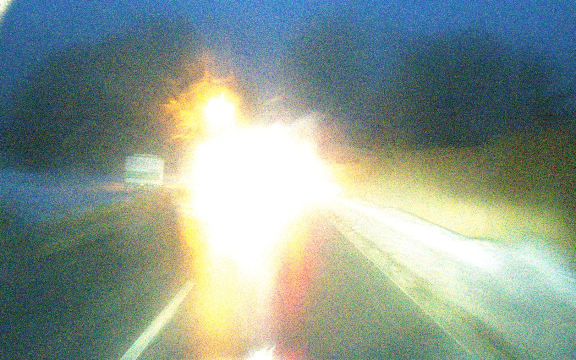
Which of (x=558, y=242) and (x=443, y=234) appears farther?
(x=443, y=234)

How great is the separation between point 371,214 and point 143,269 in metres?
11.5

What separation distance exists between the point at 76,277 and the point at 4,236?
445cm

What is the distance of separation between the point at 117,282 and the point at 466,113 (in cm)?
6079

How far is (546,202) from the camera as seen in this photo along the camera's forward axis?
830 centimetres

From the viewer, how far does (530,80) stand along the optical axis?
54723 millimetres

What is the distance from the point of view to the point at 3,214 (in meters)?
14.8

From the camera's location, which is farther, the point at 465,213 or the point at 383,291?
the point at 465,213

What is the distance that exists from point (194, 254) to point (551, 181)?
6.37m

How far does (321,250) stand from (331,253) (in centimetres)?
41

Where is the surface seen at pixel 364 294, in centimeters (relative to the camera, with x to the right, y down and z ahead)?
(101, 146, 677)

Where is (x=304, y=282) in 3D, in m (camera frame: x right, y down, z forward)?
(0.25, 1.43, 7.42)

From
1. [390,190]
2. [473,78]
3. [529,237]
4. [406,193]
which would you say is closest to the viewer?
[529,237]

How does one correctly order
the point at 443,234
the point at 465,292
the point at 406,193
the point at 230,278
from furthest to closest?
the point at 406,193 → the point at 443,234 → the point at 230,278 → the point at 465,292

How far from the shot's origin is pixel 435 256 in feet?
30.7

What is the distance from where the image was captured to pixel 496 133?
10187 mm

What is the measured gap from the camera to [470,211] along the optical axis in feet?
38.0

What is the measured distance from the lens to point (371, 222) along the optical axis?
16088 millimetres

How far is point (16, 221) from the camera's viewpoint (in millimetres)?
13162

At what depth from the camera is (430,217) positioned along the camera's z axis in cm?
1469

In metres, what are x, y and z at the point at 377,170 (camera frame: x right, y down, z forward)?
(4.09, -0.44, 23.26)

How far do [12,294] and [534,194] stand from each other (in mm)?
8119

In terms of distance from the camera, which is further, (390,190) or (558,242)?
(390,190)
